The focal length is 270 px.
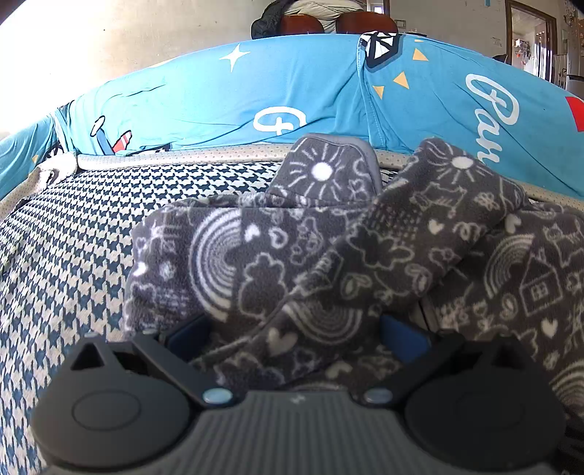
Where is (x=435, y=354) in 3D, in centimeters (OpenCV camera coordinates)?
(4.5, 3.4, 7.4)

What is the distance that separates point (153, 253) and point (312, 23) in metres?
1.565

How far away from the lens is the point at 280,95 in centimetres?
31.7

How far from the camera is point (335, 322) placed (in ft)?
0.428

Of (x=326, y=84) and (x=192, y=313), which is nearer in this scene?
(x=192, y=313)

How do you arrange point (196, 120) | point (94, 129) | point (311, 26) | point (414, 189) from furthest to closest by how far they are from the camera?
point (311, 26)
point (94, 129)
point (196, 120)
point (414, 189)

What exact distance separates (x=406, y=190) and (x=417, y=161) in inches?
1.30

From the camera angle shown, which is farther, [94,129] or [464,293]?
[94,129]

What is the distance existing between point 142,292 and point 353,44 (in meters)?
0.360

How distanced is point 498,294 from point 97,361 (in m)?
0.207

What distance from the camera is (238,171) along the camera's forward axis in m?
0.309

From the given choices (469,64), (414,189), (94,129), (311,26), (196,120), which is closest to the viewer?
(414,189)

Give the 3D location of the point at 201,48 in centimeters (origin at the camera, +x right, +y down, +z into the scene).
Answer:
(-50.7, -107.8, 105.4)

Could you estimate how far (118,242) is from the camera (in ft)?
0.734

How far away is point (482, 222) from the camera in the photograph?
13.5 centimetres

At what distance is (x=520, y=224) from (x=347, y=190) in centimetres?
12.8

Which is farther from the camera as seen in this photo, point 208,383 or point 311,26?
point 311,26

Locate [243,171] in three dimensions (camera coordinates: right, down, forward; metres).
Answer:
(-0.065, -0.096, 0.308)

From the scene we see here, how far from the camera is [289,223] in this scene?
0.174 meters

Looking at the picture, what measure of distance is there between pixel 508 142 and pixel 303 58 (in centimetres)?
29.6

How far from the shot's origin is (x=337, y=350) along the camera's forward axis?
12.4 centimetres

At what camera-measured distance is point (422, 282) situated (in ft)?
0.458

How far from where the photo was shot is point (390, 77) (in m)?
0.268
